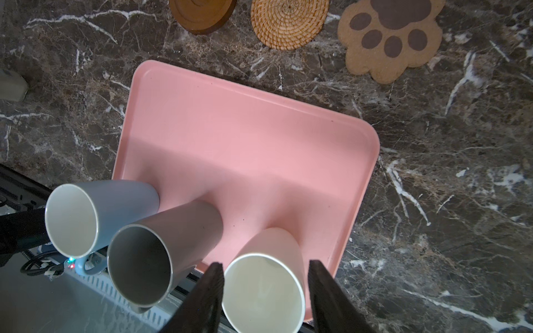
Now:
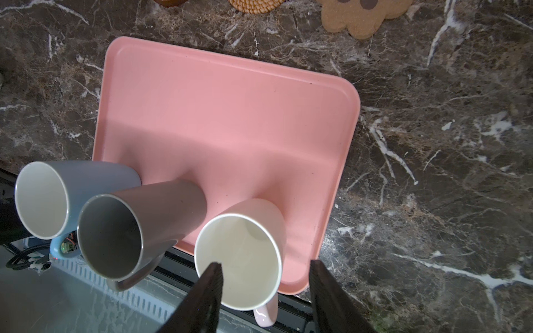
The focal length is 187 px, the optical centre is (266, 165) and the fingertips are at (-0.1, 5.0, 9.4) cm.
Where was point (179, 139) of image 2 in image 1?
[199, 162]
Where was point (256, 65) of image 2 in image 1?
[281, 100]
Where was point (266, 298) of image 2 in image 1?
out of view
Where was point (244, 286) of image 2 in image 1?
[268, 320]
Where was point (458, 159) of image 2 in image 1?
[470, 205]
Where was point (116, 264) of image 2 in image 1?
[143, 290]
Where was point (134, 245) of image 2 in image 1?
[151, 268]
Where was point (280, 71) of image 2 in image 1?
[303, 108]
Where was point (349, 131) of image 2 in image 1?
[368, 171]
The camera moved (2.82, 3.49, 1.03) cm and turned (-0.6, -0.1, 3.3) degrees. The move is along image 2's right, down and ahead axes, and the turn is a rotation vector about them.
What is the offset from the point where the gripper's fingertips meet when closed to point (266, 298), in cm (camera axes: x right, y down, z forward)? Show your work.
In image 1: out of view, so can't triangulate
Depth by eye ~ 15.8 cm
Right of the camera ~ 0.0 cm
Down from the camera ~ 10.5 cm
From the fingertips = (right, down, depth) - fingertips = (0.0, 10.5, 15.8) - (-0.1, 5.0, 9.4) = (0.1, 5.5, 6.4) cm
If I closed now, would that point be between the fingertips? no
